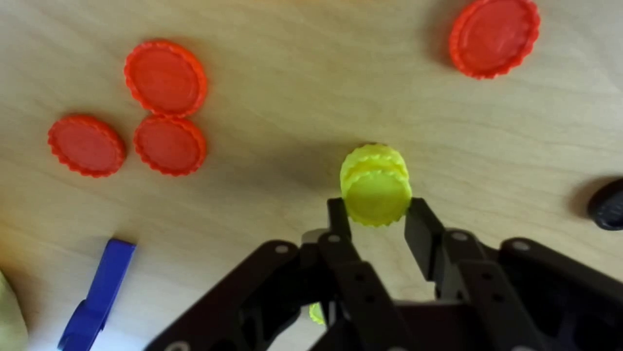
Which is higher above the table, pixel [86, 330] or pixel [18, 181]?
pixel [86, 330]
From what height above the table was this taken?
14.5 cm
